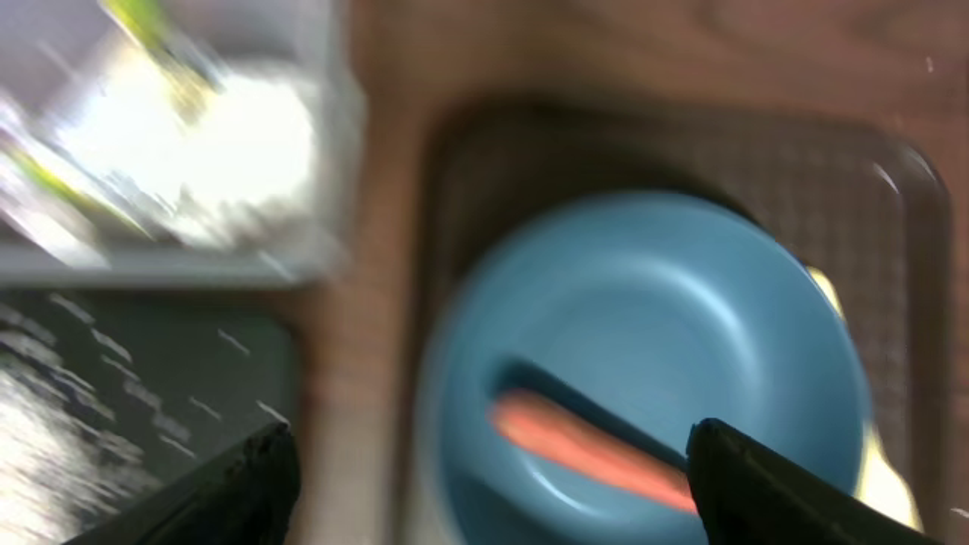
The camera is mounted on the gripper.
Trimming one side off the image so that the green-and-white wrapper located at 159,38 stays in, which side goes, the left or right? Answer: Right
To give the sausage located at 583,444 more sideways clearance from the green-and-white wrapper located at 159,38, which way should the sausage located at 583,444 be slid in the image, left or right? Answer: Right
